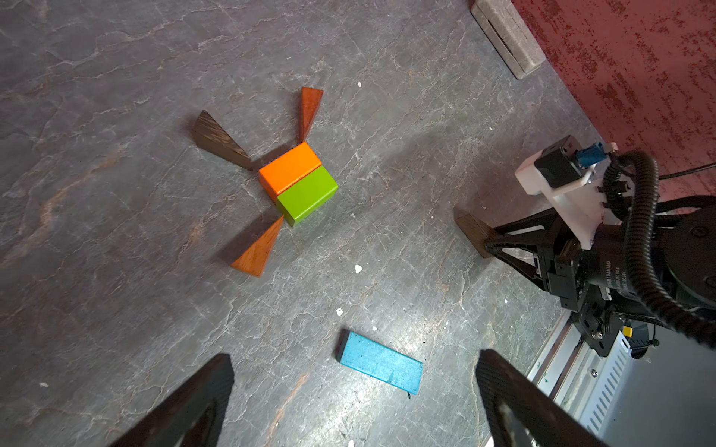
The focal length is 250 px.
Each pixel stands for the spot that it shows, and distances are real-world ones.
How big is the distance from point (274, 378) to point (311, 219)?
152 millimetres

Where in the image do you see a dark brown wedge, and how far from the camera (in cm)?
(217,141), 24.4 cm

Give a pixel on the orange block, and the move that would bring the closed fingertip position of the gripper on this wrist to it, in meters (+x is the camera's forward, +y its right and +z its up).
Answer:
(289, 168), offset (0.165, -0.068, 0.102)

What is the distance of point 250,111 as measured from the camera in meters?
0.293

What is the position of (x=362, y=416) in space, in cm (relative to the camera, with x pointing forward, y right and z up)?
(25.3, 0.7, -18.3)

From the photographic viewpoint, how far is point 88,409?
0.632 ft

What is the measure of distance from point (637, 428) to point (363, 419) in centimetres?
42.3

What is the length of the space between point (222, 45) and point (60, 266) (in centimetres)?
26.6

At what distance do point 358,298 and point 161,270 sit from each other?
0.191m

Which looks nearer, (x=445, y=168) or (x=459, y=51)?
(x=445, y=168)

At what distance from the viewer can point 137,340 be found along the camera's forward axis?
0.211 metres

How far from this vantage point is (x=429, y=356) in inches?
11.44

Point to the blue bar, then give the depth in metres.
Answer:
(379, 362), 0.256 metres

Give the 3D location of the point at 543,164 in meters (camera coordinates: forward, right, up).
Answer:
(0.224, 0.168, 0.048)

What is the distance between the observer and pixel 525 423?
0.069 m

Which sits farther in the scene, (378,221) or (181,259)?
(378,221)

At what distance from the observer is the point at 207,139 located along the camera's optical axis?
0.243m

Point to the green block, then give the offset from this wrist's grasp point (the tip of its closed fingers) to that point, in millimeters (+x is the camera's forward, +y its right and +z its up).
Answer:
(305, 192), offset (165, -51, 79)

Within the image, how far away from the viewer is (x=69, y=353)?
0.646 ft

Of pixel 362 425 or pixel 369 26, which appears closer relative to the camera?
pixel 362 425

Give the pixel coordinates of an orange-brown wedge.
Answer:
(257,250)

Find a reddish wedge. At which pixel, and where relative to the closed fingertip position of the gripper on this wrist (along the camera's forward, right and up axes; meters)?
[309,110], offset (0.190, -0.052, 0.169)

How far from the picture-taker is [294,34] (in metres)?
0.340
